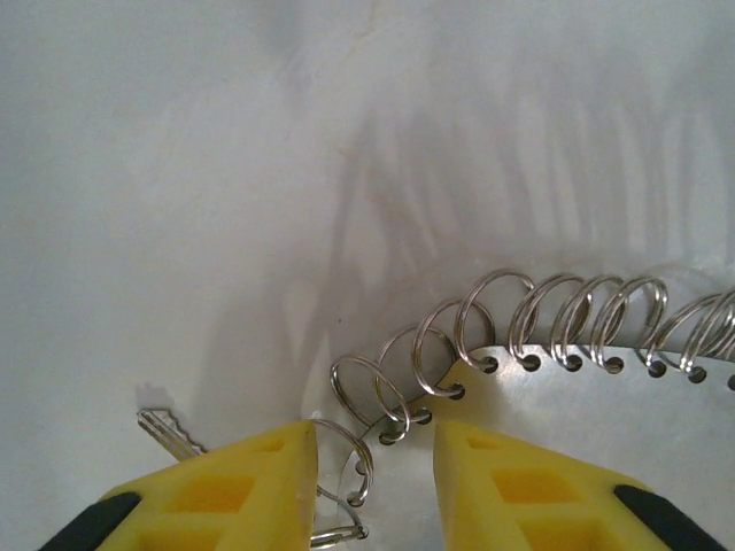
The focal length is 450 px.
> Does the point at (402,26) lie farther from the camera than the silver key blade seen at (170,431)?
no
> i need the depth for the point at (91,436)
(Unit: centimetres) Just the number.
11.7
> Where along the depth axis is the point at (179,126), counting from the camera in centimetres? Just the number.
9.9
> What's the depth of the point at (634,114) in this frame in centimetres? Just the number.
9.5
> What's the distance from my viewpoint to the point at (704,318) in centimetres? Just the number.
10.3
